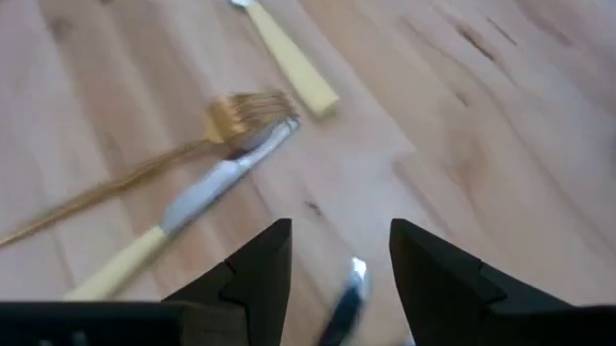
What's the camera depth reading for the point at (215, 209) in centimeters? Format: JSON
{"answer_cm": 21.6}
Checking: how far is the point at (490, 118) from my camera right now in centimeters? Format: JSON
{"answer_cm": 21.6}
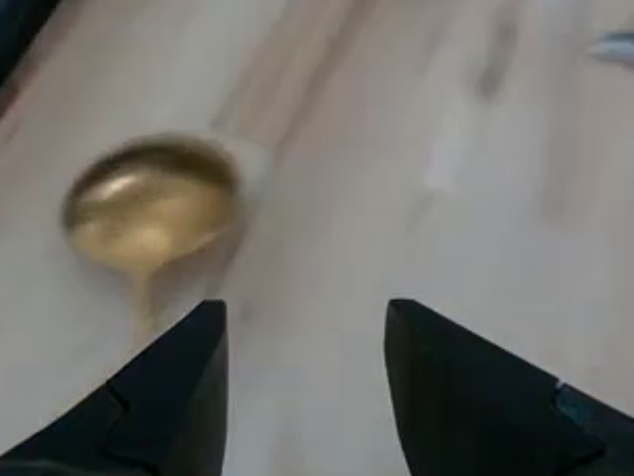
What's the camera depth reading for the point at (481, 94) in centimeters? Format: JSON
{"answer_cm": 20.3}
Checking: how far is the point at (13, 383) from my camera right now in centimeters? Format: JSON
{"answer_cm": 17.2}
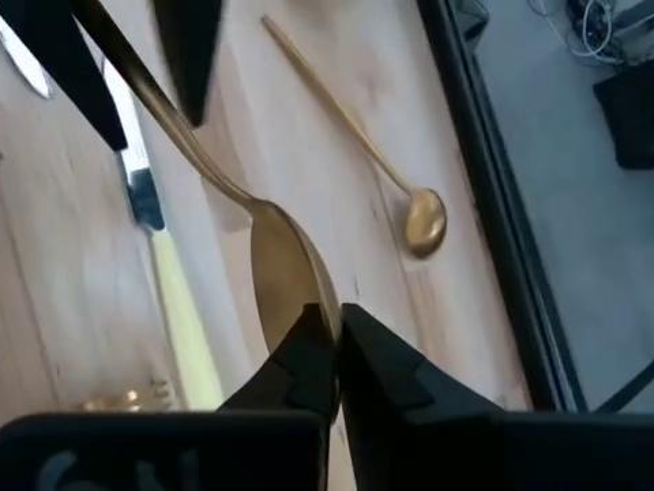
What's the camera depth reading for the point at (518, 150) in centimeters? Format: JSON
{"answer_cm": 188.0}
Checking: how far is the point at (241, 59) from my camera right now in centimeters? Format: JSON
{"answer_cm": 28.2}
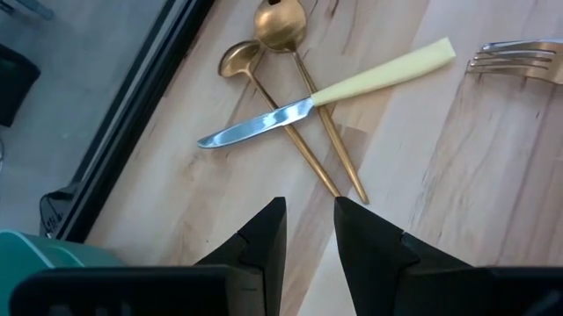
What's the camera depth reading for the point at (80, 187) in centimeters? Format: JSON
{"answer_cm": 29.1}
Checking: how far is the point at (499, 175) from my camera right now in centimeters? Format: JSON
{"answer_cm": 18.5}
